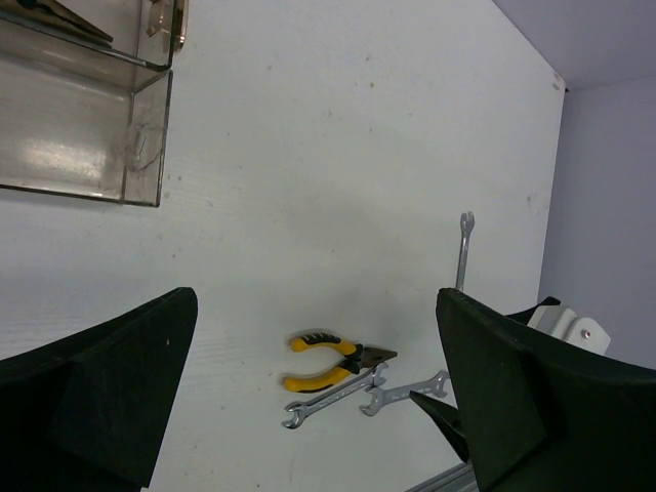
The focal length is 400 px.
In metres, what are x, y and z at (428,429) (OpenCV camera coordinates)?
(0.139, 0.254, 0.565)

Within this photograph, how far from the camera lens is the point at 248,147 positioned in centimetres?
33.9

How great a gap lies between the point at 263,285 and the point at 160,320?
244mm

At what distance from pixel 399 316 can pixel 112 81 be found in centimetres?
38.0

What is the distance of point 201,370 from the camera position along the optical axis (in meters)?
0.330

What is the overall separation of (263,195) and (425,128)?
0.249 metres

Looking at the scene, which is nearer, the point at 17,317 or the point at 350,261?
the point at 17,317

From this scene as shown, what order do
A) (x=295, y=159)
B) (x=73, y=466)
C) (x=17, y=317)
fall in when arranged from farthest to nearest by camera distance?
(x=295, y=159) > (x=17, y=317) > (x=73, y=466)

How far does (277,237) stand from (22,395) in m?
0.303

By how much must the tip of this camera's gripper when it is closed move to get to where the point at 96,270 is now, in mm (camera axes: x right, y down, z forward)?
(-154, -3, 123)

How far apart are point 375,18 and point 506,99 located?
30.8 cm

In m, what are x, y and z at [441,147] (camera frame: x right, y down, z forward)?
(0.144, -0.136, 0.521)

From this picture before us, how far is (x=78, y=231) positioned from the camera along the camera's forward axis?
0.263m

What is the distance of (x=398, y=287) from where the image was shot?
489mm

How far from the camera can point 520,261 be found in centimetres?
71.3

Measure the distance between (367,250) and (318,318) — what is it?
9.5 centimetres

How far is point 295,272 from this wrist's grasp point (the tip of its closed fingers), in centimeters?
23.6

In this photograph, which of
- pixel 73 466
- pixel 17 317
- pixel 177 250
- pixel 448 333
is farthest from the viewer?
pixel 177 250

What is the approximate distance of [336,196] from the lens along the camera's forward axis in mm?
409

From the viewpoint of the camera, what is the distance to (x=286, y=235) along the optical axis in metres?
0.373

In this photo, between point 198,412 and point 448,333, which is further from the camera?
point 198,412

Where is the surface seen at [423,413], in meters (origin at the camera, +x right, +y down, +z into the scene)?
(0.129, 0.225, 0.553)

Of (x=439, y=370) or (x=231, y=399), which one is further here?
(x=439, y=370)

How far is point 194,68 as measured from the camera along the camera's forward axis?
30.2 cm

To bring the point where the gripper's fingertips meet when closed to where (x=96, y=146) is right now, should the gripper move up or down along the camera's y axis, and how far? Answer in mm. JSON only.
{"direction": "up", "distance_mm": 86}

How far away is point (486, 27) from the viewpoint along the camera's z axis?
567mm

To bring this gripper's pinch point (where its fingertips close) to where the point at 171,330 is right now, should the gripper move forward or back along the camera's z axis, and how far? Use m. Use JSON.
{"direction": "back", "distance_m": 0.022}
